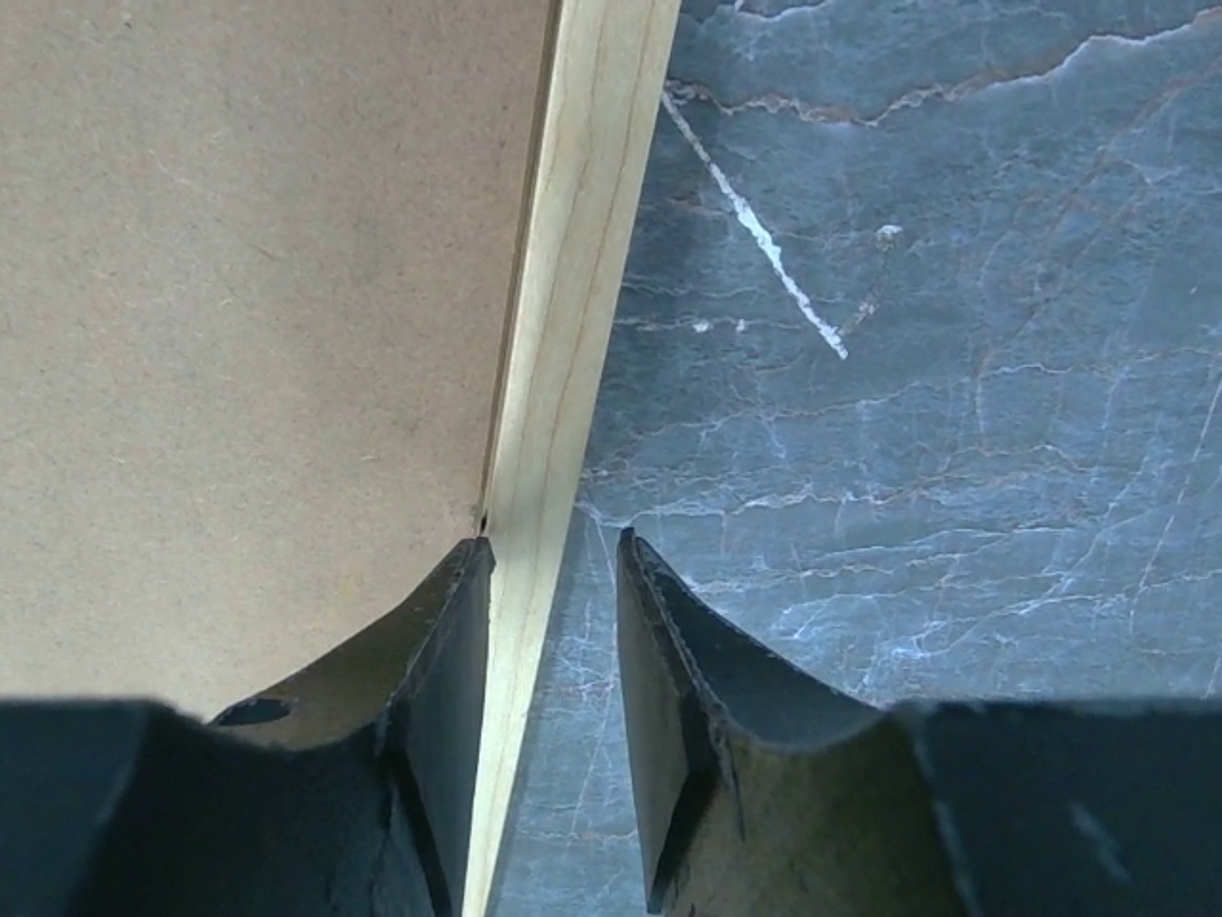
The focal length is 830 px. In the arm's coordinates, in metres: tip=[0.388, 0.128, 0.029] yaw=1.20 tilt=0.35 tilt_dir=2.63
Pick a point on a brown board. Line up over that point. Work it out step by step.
Brown board: pixel (140, 218)
Spot straight below the gripper: (550, 525)
Offset right in the picture ≈ -0.063 m
Offset up in the picture ≈ 0.058 m
Picture right, in the arm's axes = (cos(yaw), sin(yaw)) = (cos(1.20), sin(1.20)) = (0.362, 0.932)
Picture up, in the arm's axes = (-sin(yaw), cos(yaw)) = (-0.932, 0.362)
Move = offset right * picture right + offset up * picture up = -0.063 * (0.362, 0.932) + 0.058 * (-0.932, 0.362) = (-0.077, -0.038) m
Target = tip + move = (0.388, 0.128) + (-0.077, -0.038) = (0.311, 0.090) m
Distance to move = sqrt((-0.077)^2 + (-0.038)^2) = 0.086 m
Lined up to begin with (within 0.02 m)? 0.086 >= 0.02, so no
